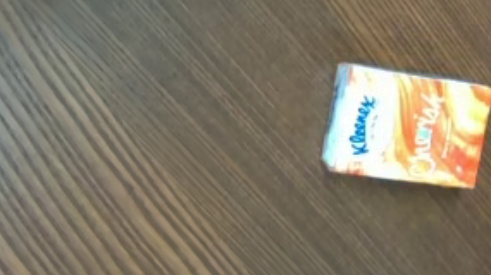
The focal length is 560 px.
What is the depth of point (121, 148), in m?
0.282
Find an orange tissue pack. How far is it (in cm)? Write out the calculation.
Pixel: (409, 119)
Endpoints: (331, 116), (483, 140)
Size in pixels = sqrt((483 - 331)^2 + (140 - 116)^2) = 154 px
Actual size ≈ 7.3 cm
Distance from the camera = focal length * actual size / size in pixels = 560 * 7.3 / 154 = 26.5 cm
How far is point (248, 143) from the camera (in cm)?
28.7
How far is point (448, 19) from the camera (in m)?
0.293
